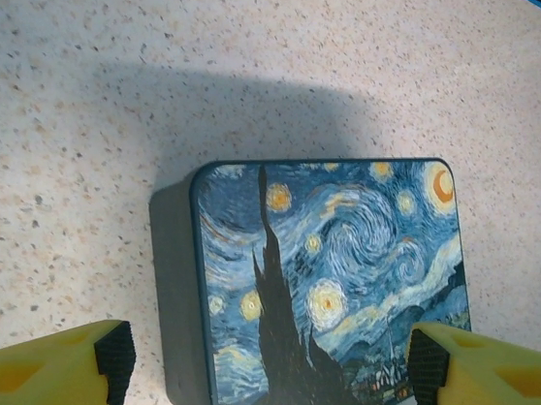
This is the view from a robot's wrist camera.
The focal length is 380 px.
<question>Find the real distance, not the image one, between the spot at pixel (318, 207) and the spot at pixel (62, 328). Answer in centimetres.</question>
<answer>13.8 cm</answer>
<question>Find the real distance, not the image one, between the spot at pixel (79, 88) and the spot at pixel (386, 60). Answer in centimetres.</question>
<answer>25.3 cm</answer>
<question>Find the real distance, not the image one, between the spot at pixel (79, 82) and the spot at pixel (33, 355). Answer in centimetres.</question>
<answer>16.7 cm</answer>
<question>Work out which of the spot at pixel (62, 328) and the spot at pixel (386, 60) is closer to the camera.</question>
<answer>the spot at pixel (62, 328)</answer>
